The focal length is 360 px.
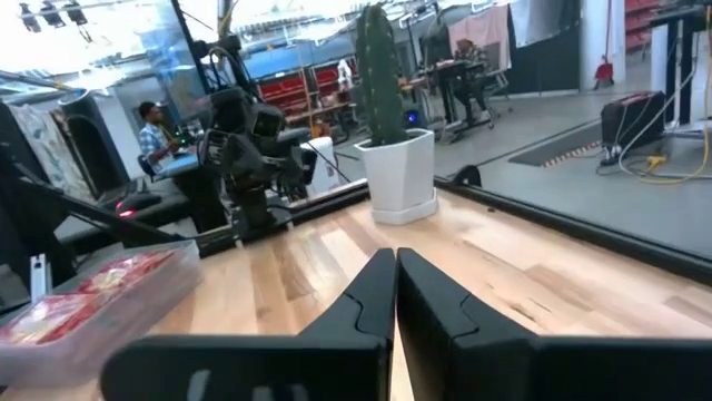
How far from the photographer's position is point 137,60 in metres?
3.829

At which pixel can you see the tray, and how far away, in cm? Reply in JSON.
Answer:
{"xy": [67, 328], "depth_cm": 43.4}

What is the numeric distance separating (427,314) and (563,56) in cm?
568.7

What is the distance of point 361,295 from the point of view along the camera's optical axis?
7.4 cm

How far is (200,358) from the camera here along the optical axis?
0.034 meters

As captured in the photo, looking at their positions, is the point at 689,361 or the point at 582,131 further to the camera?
the point at 582,131

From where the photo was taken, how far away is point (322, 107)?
4791mm

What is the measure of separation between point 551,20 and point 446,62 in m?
1.633

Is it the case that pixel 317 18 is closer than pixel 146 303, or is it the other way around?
pixel 146 303

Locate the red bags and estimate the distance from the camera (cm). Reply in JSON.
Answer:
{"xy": [117, 273], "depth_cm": 54.6}

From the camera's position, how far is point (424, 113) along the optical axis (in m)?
4.537

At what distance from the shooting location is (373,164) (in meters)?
0.610

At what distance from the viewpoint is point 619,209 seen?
84.77 inches

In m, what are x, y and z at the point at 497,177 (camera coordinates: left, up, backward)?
(-1.169, 0.205, -3.053)

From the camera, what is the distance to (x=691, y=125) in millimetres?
2812

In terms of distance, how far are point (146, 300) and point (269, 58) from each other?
176.53 inches

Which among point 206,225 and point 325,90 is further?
point 325,90

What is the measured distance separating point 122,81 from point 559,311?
464.8 centimetres

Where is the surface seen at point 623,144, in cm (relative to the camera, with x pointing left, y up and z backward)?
(-206.1, 45.0, -279.3)
